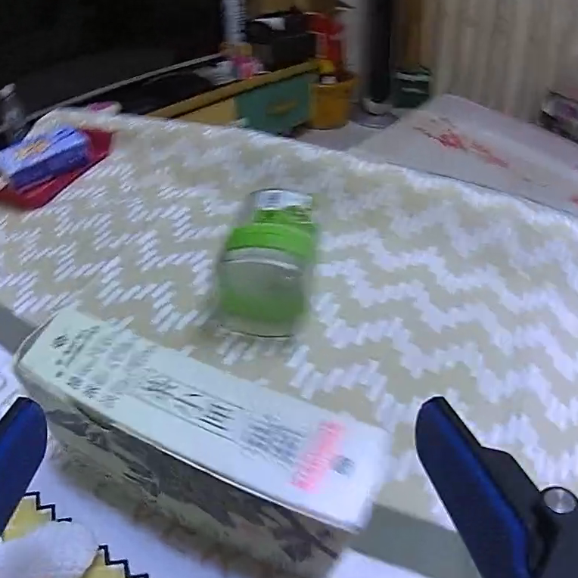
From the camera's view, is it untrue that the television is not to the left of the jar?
yes
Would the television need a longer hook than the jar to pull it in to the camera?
yes
